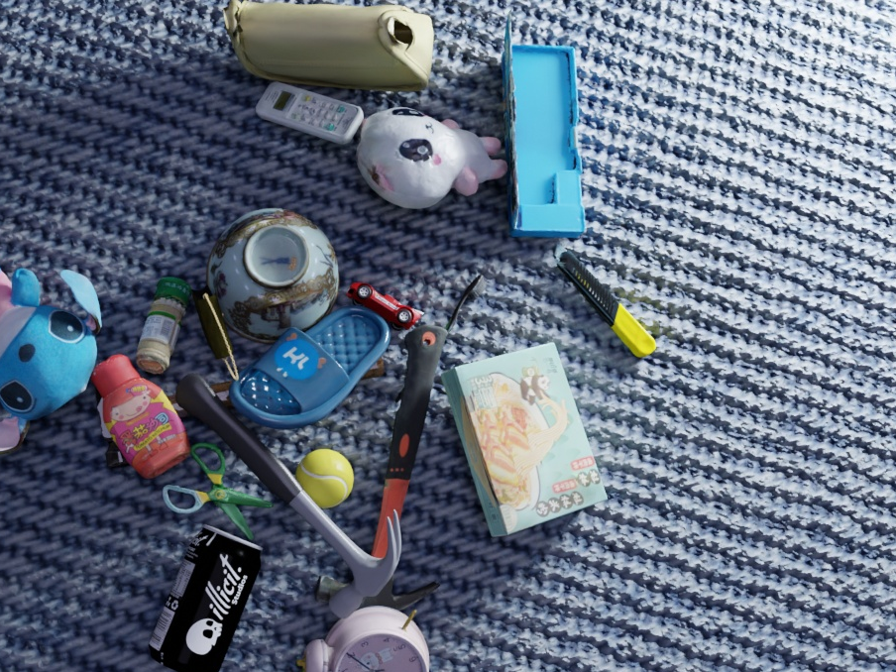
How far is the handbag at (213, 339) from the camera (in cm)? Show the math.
Edge pixels: (201, 289), (233, 379)
Real size across the line of sight ~ 10.2 cm
Size in the image = sqrt((233 - 201)**2 + (379 - 289)**2) = 96 px
Focal length ~ 910 px
Depth = focal length * real size / size in the image = 910 * 10.2 / 96 = 96.7 cm
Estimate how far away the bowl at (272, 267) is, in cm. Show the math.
Edge pixels: (270, 207), (270, 342)
Real size across the line of sight ~ 15.4 cm
Size in the image = 342 - 207 = 135 px
Depth = focal length * real size / size in the image = 910 * 15.4 / 135 = 103.8 cm
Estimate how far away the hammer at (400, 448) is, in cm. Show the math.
Edge pixels: (411, 330), (397, 608)
Real size across the line of sight ~ 31.6 cm
Size in the image = sqrt((411 - 397)**2 + (608 - 330)**2) = 278 px
Depth = focal length * real size / size in the image = 910 * 31.6 / 278 = 103.4 cm
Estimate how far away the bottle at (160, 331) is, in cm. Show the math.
Edge pixels: (178, 278), (147, 372)
Real size across the line of sight ~ 11.2 cm
Size in the image = sqrt((178 - 147)**2 + (372 - 278)**2) = 99 px
Depth = focal length * real size / size in the image = 910 * 11.2 / 99 = 102.9 cm
